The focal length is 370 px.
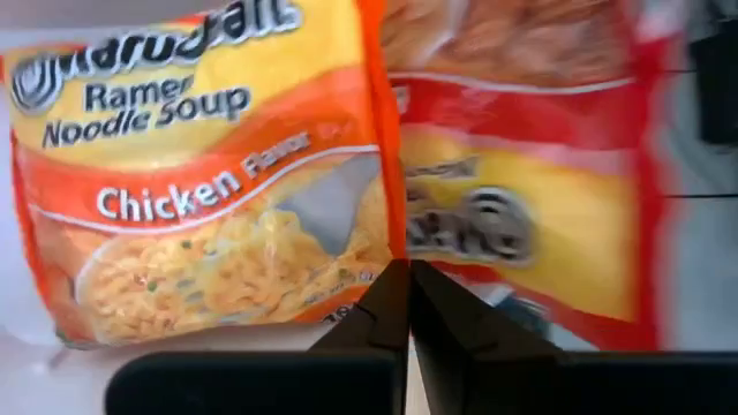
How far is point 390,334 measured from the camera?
0.063m

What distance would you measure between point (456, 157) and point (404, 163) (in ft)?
0.050

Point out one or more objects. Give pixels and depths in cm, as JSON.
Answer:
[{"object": "red-and-yellow packet", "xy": [519, 196], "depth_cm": 9.7}, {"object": "orange chicken ramen packet", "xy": [209, 186], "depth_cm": 11.0}]

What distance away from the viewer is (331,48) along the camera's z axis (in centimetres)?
10.6

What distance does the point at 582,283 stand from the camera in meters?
0.097

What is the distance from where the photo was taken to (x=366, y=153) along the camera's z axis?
110 millimetres

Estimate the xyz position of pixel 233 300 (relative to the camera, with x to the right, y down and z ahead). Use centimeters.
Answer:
(-4.2, 2.8, 11.4)

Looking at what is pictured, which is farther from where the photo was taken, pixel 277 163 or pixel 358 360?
pixel 277 163

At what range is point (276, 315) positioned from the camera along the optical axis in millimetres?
117

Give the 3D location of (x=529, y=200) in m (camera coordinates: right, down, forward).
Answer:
(0.041, -0.002, 0.097)

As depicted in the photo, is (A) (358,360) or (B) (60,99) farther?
(B) (60,99)

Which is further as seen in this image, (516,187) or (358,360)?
(516,187)

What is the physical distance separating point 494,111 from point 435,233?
0.037 m

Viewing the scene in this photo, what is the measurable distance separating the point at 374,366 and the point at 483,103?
3.19 inches

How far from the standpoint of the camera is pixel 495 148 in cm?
9.8

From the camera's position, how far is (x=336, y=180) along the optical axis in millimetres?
111

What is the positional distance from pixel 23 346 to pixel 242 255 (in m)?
0.108

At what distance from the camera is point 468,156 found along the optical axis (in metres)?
0.100
